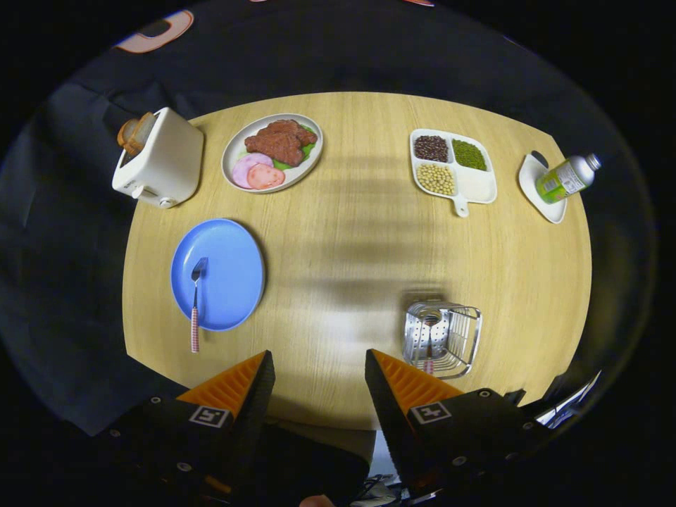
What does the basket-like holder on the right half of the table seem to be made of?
Shiny metal
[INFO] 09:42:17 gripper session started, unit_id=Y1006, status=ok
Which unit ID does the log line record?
The log line records the unit ID Y1006.
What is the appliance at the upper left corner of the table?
It is a toaster with bread sticking out of it.
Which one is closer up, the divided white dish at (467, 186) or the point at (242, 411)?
the point at (242, 411)
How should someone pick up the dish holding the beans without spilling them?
Keep it level and lift it slowly, supporting it from both sides.
